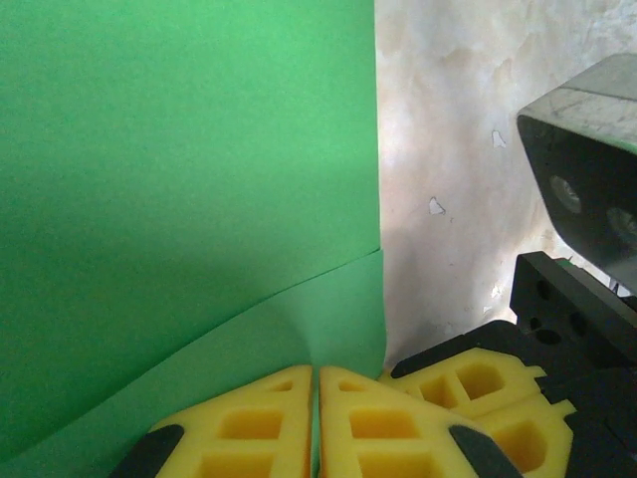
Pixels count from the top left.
Question: What is the direct line distance between the bare marbled table at 458,110 and the green paper at 189,149?
Answer: The segment joining the bare marbled table at 458,110 and the green paper at 189,149 has a length of 9.8 centimetres.

Question: How distant is the spot at pixel 120,81 from the spot at pixel 361,409?
Answer: The vector from the spot at pixel 361,409 to the spot at pixel 120,81 has a length of 6.7 centimetres.

Question: Which is at less depth: the green paper at 189,149 or the bare marbled table at 458,110?
Answer: The green paper at 189,149 and the bare marbled table at 458,110 differ in depth, and the closer of them is the green paper.

Question: For this image, determine the depth of the spot at pixel 431,393.
Answer: From where the picture was taken, the spot at pixel 431,393 is about 11.1 centimetres away.

Question: How far from the camera would you say the spot at pixel 120,81 is?
Answer: The distance from the camera to the spot at pixel 120,81 is 5.6 centimetres.

Question: Q: distance between the spot at pixel 479,58 and the spot at pixel 254,399?
Answer: The Euclidean distance from the spot at pixel 479,58 to the spot at pixel 254,399 measures 12.9 centimetres.

